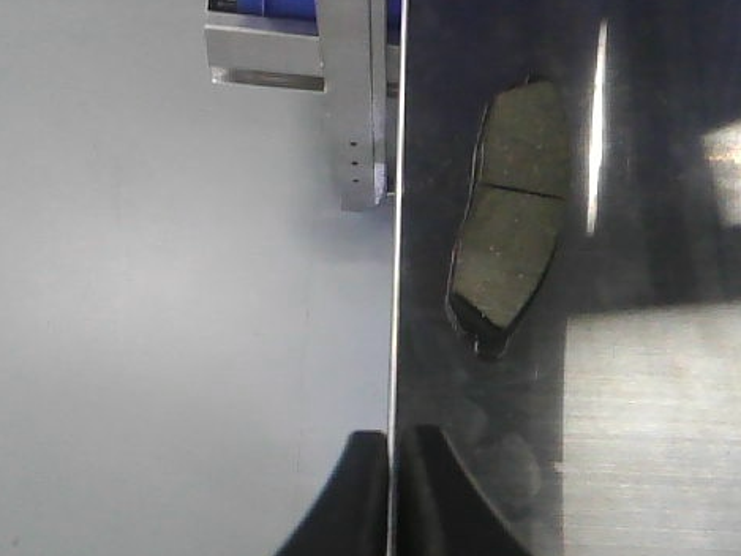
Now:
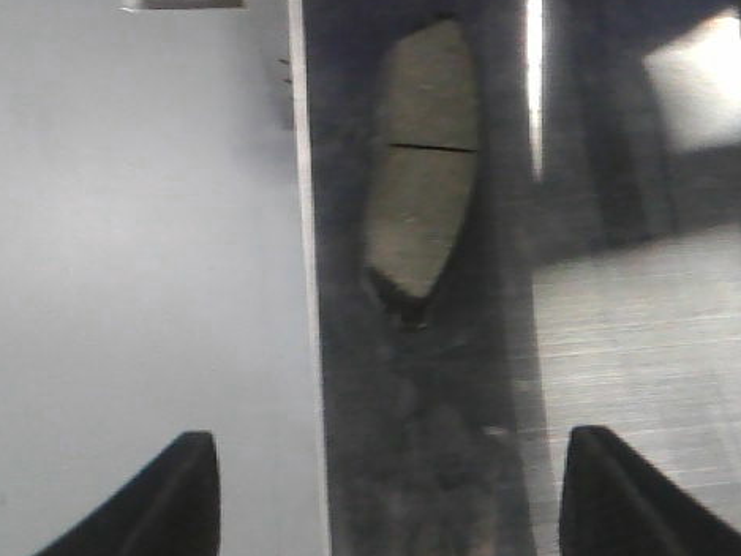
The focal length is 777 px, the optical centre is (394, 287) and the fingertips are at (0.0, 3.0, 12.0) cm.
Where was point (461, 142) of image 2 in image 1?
[551, 189]
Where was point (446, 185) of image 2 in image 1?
[535, 226]
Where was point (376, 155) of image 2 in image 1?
[468, 194]
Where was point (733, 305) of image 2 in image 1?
out of view
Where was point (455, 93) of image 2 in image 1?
[548, 146]
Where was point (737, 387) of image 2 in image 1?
out of view
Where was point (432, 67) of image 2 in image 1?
[527, 120]
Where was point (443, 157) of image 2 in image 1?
[533, 200]
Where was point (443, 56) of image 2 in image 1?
[538, 111]
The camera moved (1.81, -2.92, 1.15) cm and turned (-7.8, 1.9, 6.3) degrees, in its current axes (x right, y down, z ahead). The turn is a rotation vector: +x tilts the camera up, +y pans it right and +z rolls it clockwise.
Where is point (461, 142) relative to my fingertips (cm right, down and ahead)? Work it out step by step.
Match in image 1: (551, 189)
Lens distortion: small
Without the rotation = (551, 189) rotated by (7.8, -1.9, -6.3) degrees = (511, 64)
Disparity in y = 64 - 142 = -78 px
Pixels from centre = 64 - 287 = -223 px
Depth = (focal length * move down - pixels from centre * move ahead) / disparity = (777 * (-2.92) - (-223) * 1.15) / (-78) = (-2268.84 - (-256.45)) / (-78) = -2012.39 / (-78) = 25.8 cm
Right of the camera = (x - centre x) * depth / focal length = (461 - 394) * 25.8 / 777 = 2.2 cm
Down from the camera = (y - centre y) * depth / focal length = (142 - 287) * 25.8 / 777 = -4.8 cm
From the fingertips = (right, down, depth) - fingertips = (2.2, -4.8, 25.8) - (0.0, 3.0, 12.0) = (2.2, -7.8, 13.8) cm
If I closed now, would that point be between the fingertips? no
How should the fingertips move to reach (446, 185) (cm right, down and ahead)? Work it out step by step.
Match in image 1: (535, 226)
Lens distortion: small
Without the rotation = (535, 226) rotated by (7.8, -1.9, -6.3) degrees = (498, 104)
Disparity in y = 104 - 185 = -81 px
Pixels from centre = 104 - 287 = -183 px
Depth = (focal length * move down - pixels from centre * move ahead) / disparity = (777 * (-2.92) - (-183) * 1.15) / (-81) = (-2268.84 - (-210.45)) / (-81) = -2058.39 / (-81) = 25.4 cm
Right of the camera = (x - centre x) * depth / focal length = (446 - 394) * 25.4 / 777 = 1.7 cm
Down from the camera = (y - centre y) * depth / focal length = (185 - 287) * 25.4 / 777 = -3.3 cm
From the fingertips = (right, down, depth) - fingertips = (1.7, -3.3, 25.4) - (0.0, 3.0, 12.0) = (1.7, -6.3, 13.4) cm
If I closed now, would that point be between the fingertips? no
